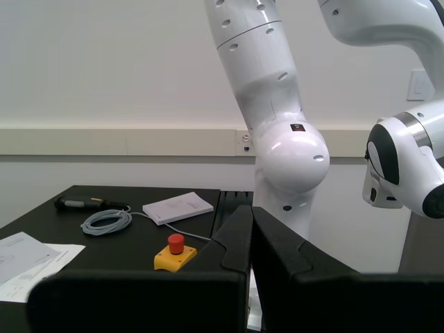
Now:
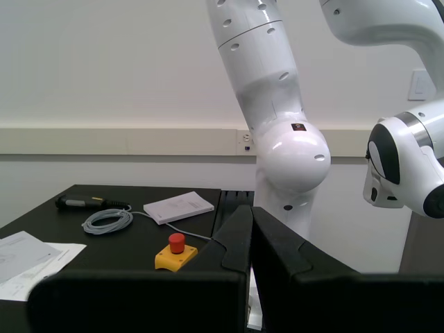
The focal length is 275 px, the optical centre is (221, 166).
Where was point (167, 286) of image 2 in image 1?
on the gripper
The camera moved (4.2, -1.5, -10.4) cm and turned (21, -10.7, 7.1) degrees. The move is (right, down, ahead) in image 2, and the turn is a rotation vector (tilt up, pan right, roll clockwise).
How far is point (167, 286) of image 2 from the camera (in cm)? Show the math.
In image 1: it moves with the camera, so can't triangulate
Depth ≈ 3.4 cm
